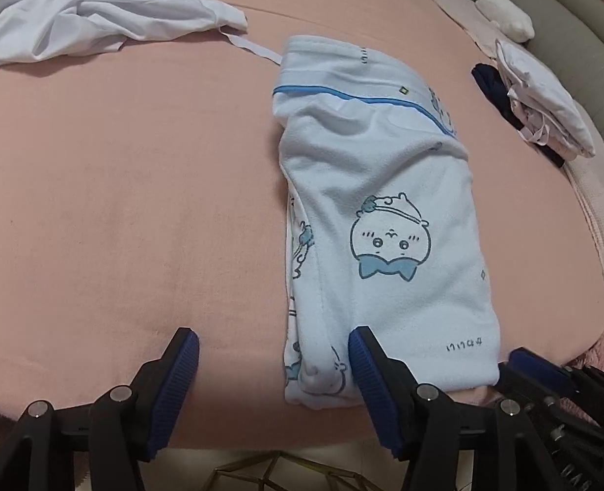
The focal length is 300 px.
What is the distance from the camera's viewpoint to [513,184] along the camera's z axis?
0.260 metres

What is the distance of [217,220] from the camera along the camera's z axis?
0.443ft

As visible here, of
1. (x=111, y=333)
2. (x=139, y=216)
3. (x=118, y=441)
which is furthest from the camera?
(x=139, y=216)

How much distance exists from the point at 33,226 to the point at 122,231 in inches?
1.96

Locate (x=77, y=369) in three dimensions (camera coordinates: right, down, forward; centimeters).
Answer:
(-8.8, 4.9, 8.8)

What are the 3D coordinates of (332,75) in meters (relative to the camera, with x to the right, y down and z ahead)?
(0.017, -0.085, 0.135)

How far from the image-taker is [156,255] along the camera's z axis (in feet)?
0.391

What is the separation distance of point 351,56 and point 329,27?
19.0cm

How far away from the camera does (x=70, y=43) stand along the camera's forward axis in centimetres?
13.2

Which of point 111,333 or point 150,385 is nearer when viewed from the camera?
point 150,385

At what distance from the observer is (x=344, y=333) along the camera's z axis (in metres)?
0.119

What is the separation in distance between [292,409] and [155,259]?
86 mm

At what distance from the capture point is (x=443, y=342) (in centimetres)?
13.4

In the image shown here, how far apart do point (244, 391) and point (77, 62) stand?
246mm

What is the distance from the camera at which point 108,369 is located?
0.093 m

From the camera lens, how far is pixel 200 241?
12.8 cm

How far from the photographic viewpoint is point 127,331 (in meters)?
0.102

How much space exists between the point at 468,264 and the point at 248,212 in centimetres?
11.7

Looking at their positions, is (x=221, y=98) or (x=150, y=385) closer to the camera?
(x=150, y=385)

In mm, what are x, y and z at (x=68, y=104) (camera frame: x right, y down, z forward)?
(-144, -92, 133)

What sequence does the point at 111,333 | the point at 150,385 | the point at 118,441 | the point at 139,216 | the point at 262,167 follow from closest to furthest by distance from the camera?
the point at 118,441, the point at 150,385, the point at 111,333, the point at 139,216, the point at 262,167

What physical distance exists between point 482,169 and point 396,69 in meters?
0.152
